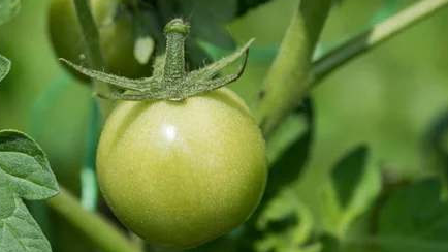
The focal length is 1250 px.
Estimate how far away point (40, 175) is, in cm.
38.4
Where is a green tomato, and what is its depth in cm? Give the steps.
Location: (182, 166)
Opposite edges: (97, 177), (266, 158)
Apparent size = √((266 − 97)² + (177 − 158)²) = 170 px
True size ≈ 5.2 cm
Distance from the camera = focal length × true size ÷ apparent size = 1250 × 5.2 ÷ 170 = 38.2 cm
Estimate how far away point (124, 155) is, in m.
0.382
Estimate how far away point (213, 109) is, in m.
0.384
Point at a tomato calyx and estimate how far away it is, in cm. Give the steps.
Location: (170, 72)
Opposite edges: (67, 64), (247, 60)
Apparent size = √((247 − 67)² + (64 − 60)²) = 180 px
True size ≈ 5.5 cm
Distance from the camera = focal length × true size ÷ apparent size = 1250 × 5.5 ÷ 180 = 38.2 cm
